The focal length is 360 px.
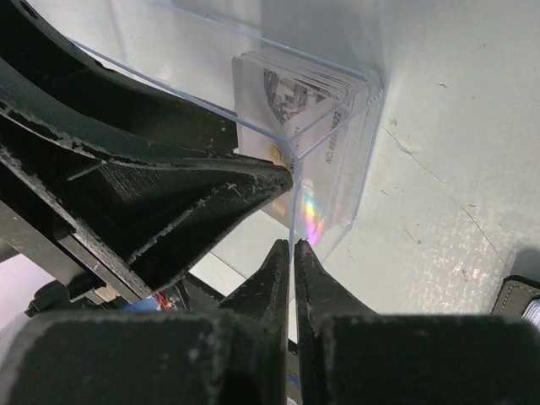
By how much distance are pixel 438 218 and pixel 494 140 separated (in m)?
0.05

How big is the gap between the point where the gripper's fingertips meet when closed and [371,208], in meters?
0.06

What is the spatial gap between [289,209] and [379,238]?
5.4 centimetres

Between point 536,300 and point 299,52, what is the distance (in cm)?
14.7

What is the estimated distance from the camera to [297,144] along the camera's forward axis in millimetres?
156

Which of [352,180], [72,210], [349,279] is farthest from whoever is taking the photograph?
[349,279]

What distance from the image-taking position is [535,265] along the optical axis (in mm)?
143

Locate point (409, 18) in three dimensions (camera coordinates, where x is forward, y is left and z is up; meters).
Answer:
(0.126, -0.050, 0.066)

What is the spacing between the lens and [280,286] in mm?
95

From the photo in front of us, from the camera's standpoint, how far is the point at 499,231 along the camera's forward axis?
0.479ft

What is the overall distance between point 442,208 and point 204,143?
122 mm

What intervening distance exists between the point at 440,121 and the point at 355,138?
0.118 ft

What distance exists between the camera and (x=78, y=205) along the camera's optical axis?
0.407ft

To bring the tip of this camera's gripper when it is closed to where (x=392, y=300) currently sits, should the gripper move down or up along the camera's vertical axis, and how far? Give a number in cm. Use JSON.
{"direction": "down", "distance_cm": 4.3}

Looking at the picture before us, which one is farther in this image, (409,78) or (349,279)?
(349,279)

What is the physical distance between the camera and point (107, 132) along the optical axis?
0.405 feet

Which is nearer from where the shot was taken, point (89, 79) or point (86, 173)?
point (86, 173)

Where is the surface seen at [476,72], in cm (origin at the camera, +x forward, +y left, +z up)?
(12.0, -7.1, 4.5)

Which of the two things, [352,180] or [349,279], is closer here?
[352,180]

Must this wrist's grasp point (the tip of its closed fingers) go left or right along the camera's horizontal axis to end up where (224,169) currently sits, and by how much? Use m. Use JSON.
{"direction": "left", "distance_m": 0.027}

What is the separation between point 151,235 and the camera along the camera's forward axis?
146 millimetres

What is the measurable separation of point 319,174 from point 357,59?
0.166 feet

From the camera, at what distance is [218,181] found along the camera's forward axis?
0.15 m

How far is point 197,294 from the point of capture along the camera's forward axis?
1.523 feet

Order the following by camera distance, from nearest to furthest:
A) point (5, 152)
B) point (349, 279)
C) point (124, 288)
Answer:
point (5, 152), point (124, 288), point (349, 279)

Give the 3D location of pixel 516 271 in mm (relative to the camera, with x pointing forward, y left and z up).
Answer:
(151, -108, -30)

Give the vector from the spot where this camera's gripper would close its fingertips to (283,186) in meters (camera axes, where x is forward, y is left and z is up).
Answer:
(0.016, 0.003, 0.025)
